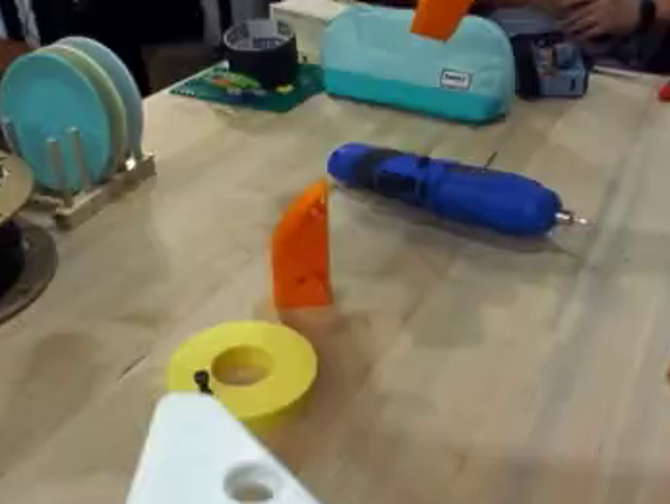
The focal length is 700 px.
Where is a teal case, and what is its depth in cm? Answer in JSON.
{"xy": [419, 57], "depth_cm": 76.8}
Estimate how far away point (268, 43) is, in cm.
82.1
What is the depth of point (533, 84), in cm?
81.2
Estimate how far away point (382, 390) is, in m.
0.423
